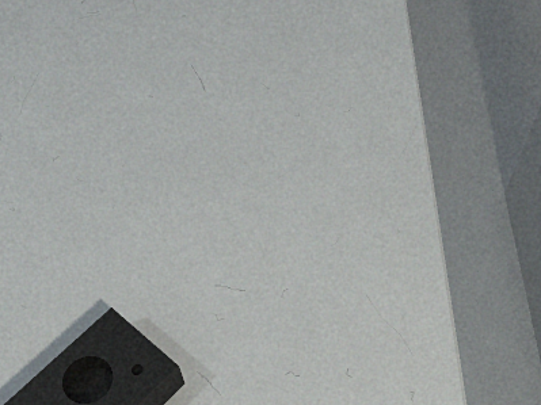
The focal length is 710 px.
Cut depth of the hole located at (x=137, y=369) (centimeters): 0.4
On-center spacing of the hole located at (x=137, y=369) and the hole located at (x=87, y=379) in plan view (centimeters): 2.2
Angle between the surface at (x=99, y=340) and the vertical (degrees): 90
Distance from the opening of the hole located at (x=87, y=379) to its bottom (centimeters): 1.3
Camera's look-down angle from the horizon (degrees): 53
